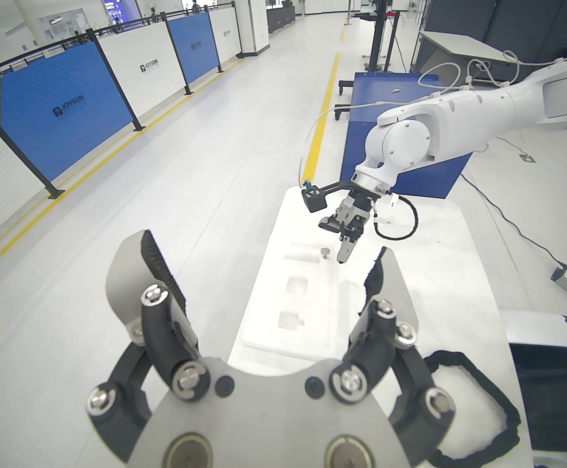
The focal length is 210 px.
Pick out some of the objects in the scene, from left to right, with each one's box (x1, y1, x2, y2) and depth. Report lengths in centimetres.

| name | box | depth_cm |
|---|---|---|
| small metal part | [86, 387, 116, 417] | 6.0 |
| white partition panel | [100, 22, 185, 116] | 280.2 |
| small metal part | [141, 284, 168, 307] | 8.0 |
| small metal part | [163, 433, 213, 468] | 4.8 |
| blue partition panel | [169, 12, 219, 83] | 356.7 |
| small metal part | [172, 361, 206, 401] | 5.9 |
| white partition panel | [209, 8, 241, 63] | 427.9 |
| small metal part | [214, 375, 235, 398] | 5.9 |
| white pillar | [234, 0, 269, 55] | 456.5 |
| small metal part | [305, 377, 325, 399] | 5.9 |
| small metal part | [325, 436, 374, 468] | 4.7 |
| small metal part | [331, 365, 368, 403] | 5.7 |
| blue table | [340, 72, 472, 198] | 74.2 |
| small metal part | [377, 299, 393, 315] | 8.3 |
| small metal part | [395, 321, 417, 348] | 7.7 |
| small metal part | [424, 387, 455, 419] | 6.1 |

